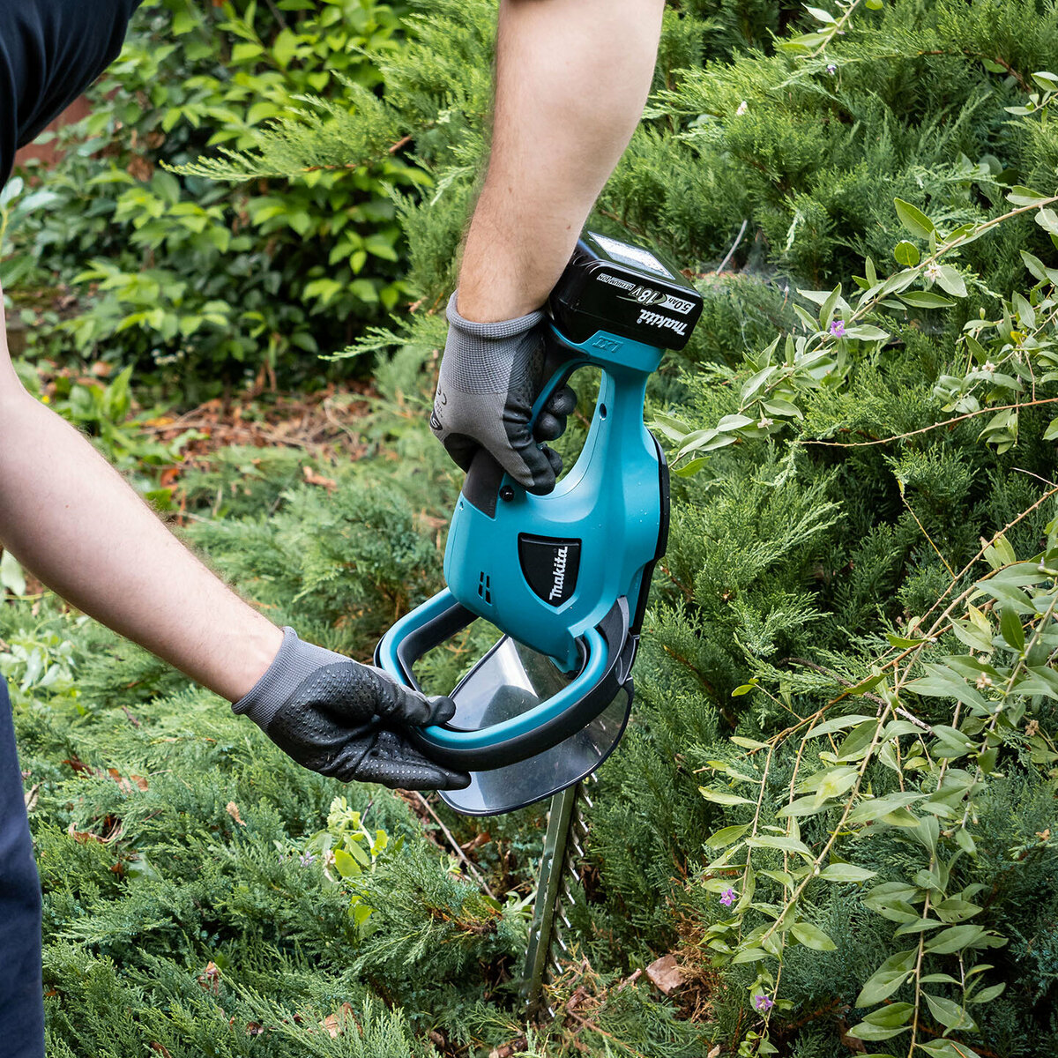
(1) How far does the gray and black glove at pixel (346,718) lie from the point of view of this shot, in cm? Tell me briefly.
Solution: It's roughly 110.3 cm from the lens.
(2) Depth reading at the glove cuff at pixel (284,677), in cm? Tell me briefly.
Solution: It's about 107.3 cm away.
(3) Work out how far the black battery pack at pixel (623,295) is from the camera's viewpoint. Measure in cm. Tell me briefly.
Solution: About 109.0 cm from the camera.
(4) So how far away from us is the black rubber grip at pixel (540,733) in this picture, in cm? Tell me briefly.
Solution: Roughly 110.9 cm.
